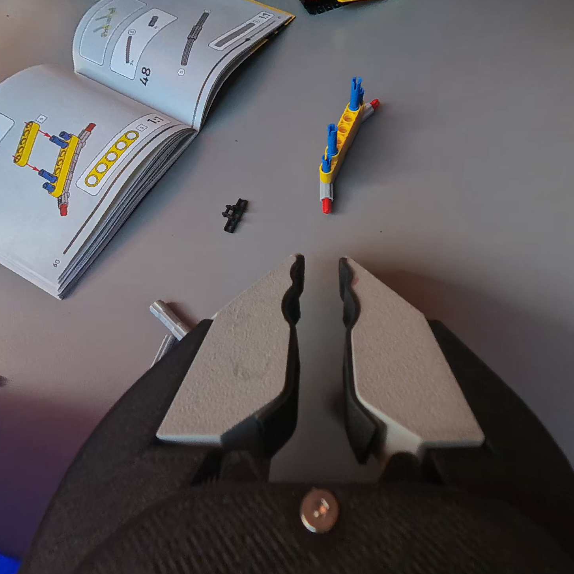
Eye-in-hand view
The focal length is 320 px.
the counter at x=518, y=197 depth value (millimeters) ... 164
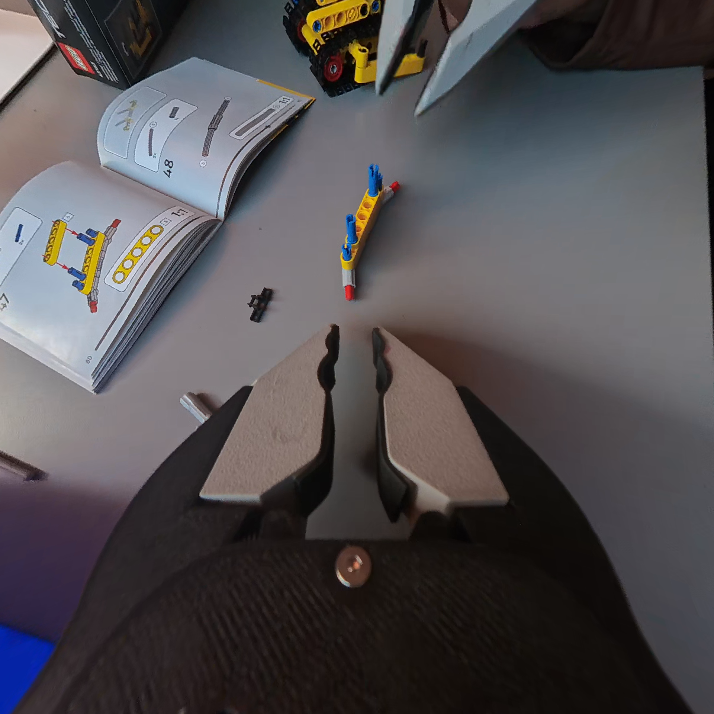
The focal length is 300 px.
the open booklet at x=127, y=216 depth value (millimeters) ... 170
